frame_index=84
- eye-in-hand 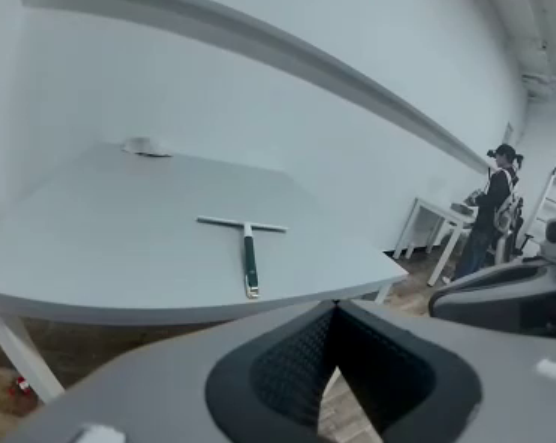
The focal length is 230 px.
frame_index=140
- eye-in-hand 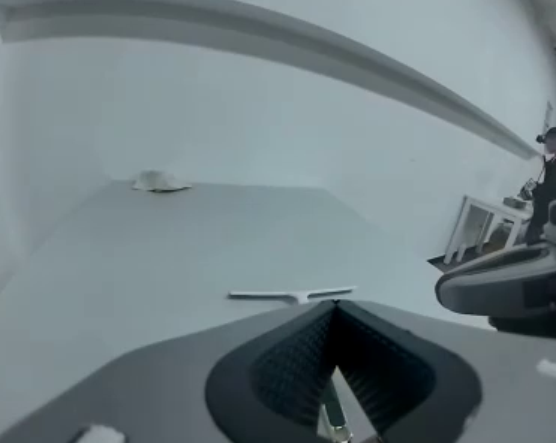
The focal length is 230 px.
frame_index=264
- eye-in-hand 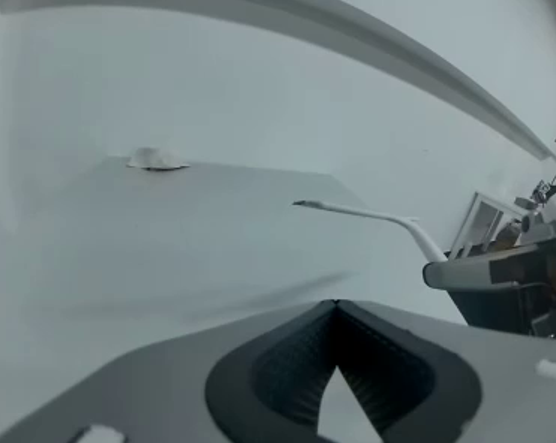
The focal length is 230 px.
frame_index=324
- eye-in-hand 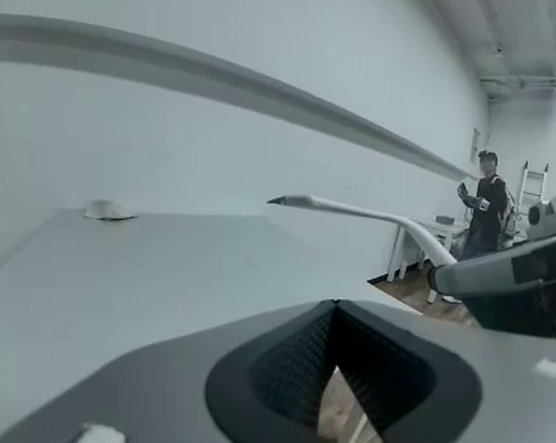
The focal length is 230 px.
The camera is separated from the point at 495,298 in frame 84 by 0.3 ft.
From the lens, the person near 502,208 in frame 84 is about 4.5 ft away.
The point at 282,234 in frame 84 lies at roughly 2.1 ft from the camera.
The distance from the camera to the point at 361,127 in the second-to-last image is 3.2 ft.
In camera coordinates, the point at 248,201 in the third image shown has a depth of 2.3 ft.
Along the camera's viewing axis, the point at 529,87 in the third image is 3.0 ft out.
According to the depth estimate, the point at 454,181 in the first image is 7.1 ft from the camera.
